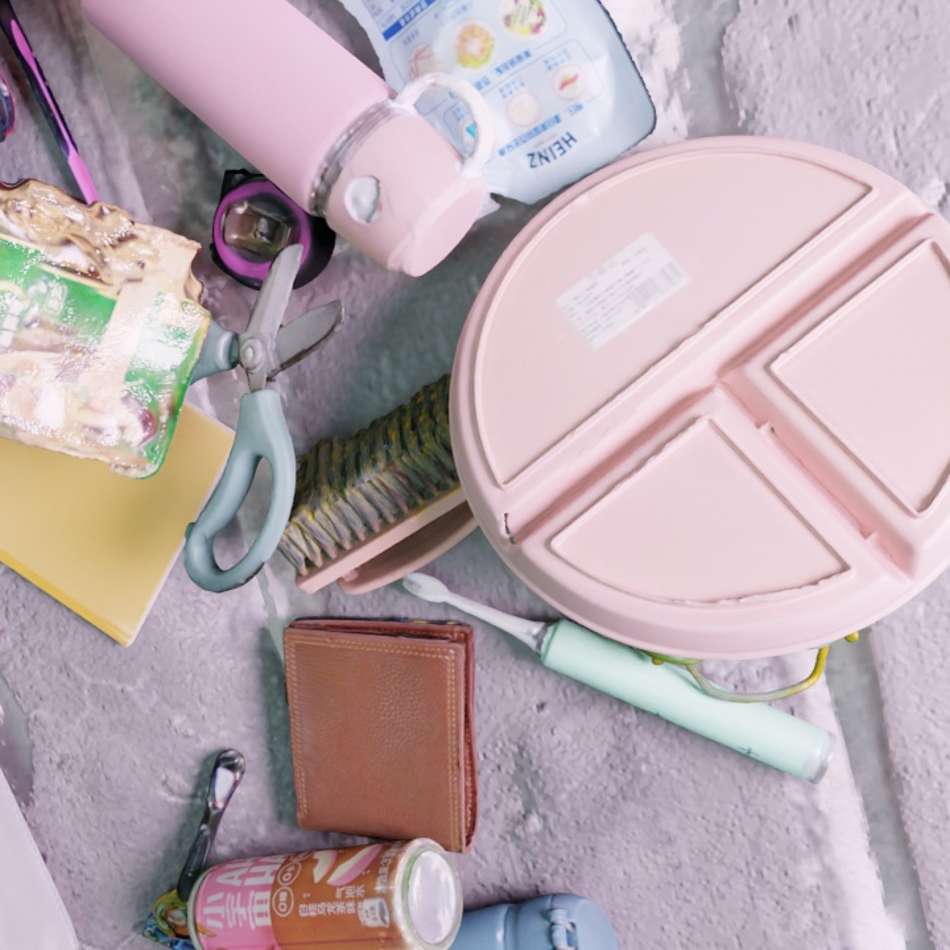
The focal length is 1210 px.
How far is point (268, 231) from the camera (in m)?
0.560
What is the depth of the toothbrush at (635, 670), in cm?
59.2
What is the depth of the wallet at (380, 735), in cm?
63.4
